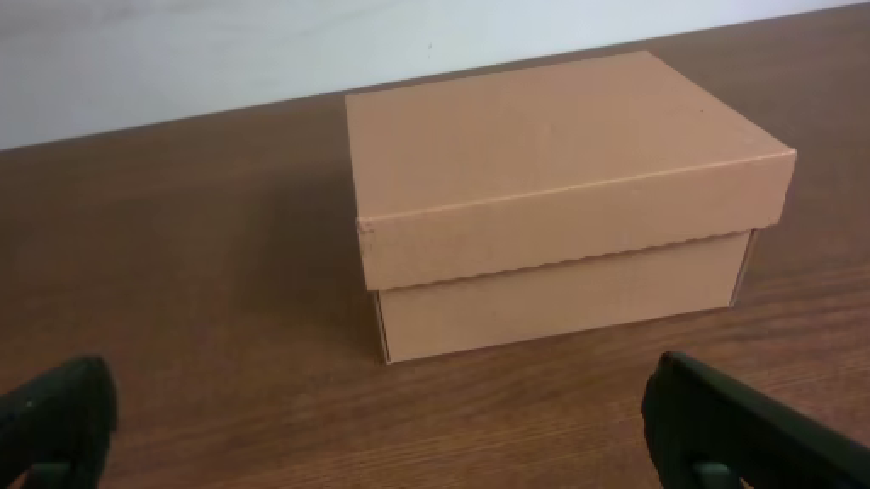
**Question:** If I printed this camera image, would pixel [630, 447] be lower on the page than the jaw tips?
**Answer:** yes

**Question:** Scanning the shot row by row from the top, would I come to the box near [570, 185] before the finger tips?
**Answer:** yes

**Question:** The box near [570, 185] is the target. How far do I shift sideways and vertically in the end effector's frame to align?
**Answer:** right by 3.1 inches, down by 1.3 inches

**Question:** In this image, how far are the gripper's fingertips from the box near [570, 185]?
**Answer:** about 6.6 inches

